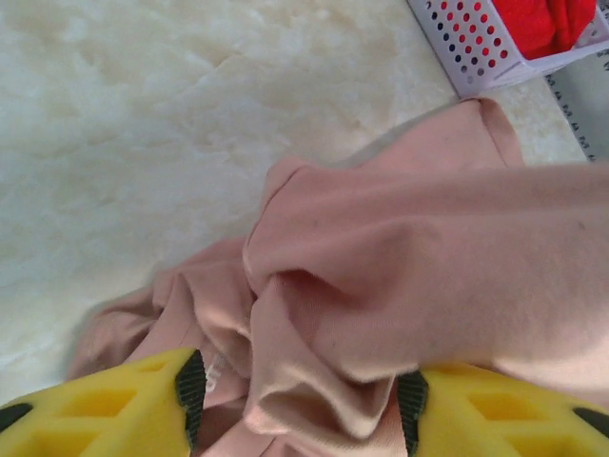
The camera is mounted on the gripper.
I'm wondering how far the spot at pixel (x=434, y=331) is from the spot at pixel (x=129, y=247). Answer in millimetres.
Best guess: 222 millimetres.
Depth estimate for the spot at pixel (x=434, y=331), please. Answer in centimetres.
About 8.1 centimetres.
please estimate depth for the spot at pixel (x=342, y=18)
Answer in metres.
It's about 0.402 metres away.
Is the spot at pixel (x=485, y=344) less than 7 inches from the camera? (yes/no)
Yes
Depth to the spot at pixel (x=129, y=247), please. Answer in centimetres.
25.1 centimetres.
